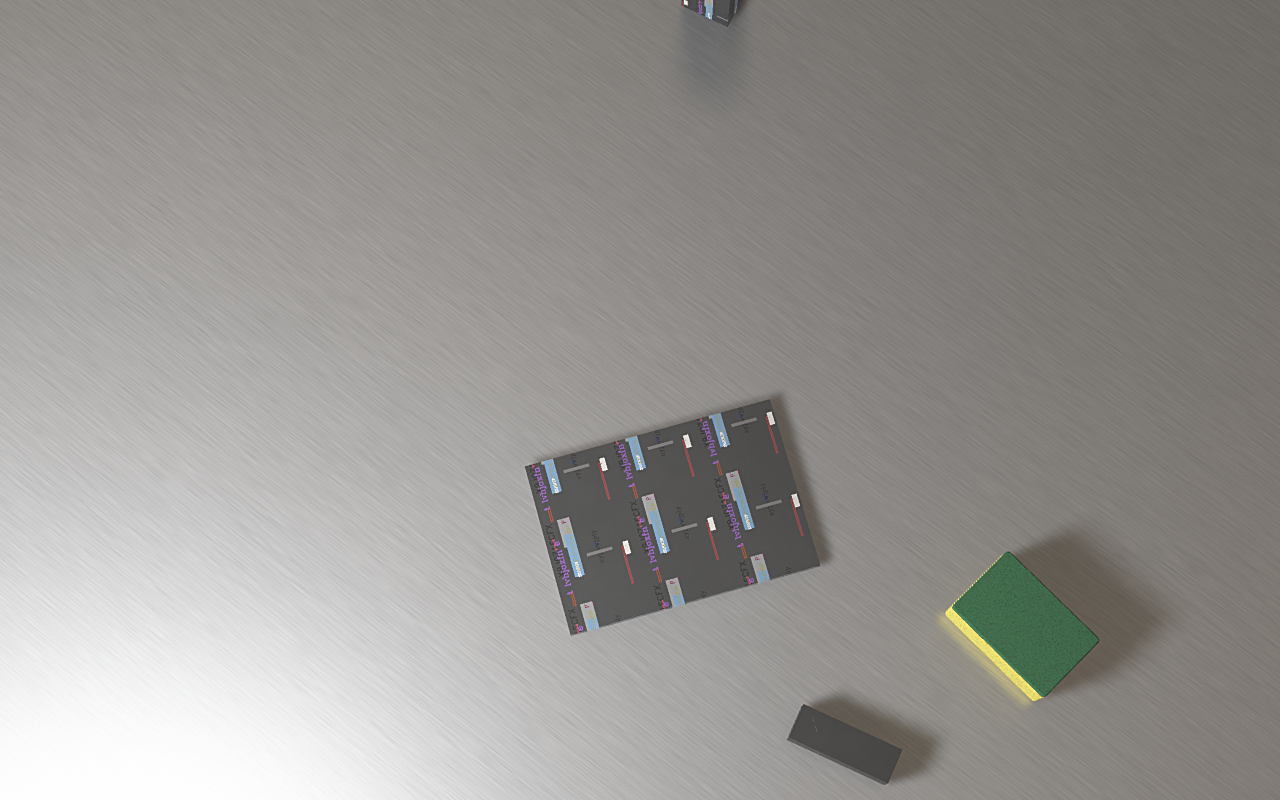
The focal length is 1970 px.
Estimate depth: the block at pixel 844,744. Answer in meters.
around 1.45 metres

Find the depth of the book at pixel 671,517. Answer in meters.
around 1.51 metres

Distance, the book at pixel 671,517 to the sponge at pixel 1022,627 in meters?
around 0.28 metres

Is the sponge at pixel 1022,627 more distant from the camera than 2.7 metres? Answer yes or no.
no

camera to the spot at 678,599 distance pls
Answer in meters.
around 1.49 metres

What is the depth value of the spot at 470,627 in meters?
around 1.50 metres

